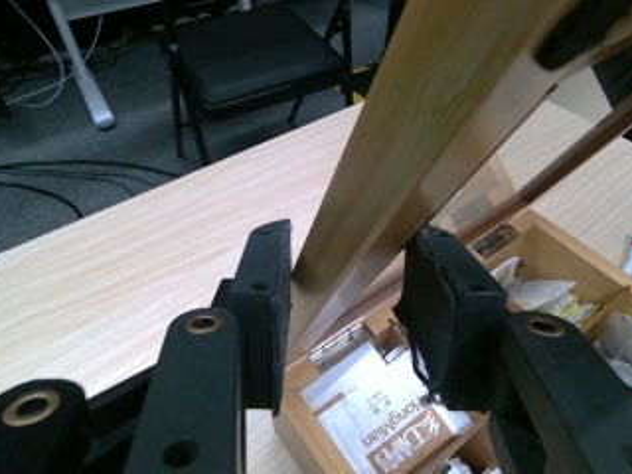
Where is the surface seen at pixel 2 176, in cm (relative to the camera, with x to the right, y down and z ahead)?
(-102.1, -19.7, 138.4)

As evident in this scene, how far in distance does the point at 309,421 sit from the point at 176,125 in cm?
116.5

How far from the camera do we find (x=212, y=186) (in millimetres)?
438

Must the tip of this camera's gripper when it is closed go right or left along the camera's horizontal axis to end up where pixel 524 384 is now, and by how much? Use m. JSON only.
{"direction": "right", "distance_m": 0.022}

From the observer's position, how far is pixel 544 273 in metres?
0.311

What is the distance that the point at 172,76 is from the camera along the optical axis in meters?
0.950

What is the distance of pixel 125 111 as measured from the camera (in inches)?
64.43

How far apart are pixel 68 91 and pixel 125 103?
272mm

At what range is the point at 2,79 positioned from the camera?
5.790 ft

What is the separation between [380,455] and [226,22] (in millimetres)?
1224

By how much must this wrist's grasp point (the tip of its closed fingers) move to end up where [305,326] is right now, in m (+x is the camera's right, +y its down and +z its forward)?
(-0.013, 0.025, 0.041)

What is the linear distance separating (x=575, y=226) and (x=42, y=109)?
1.862 m

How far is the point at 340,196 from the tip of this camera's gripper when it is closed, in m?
0.037

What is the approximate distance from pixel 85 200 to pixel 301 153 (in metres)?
1.093

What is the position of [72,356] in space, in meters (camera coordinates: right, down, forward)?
(-0.180, 0.088, 0.314)

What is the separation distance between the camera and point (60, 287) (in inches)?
13.95

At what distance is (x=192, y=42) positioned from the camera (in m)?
1.101

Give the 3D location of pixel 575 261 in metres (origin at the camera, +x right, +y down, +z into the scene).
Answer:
(0.175, 0.017, 0.288)

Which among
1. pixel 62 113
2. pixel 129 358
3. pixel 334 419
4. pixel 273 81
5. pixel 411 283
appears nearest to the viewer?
pixel 411 283

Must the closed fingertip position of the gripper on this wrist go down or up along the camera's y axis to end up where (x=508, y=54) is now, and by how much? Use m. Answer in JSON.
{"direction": "up", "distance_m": 0.026}

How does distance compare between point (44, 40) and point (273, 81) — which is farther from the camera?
point (44, 40)

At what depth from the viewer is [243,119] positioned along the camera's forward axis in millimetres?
1595

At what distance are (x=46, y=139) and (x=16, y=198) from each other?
309 millimetres

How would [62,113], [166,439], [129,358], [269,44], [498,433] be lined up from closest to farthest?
[166,439] < [498,433] < [129,358] < [269,44] < [62,113]

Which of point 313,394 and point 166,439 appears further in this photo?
point 313,394

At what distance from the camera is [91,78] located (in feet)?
5.705
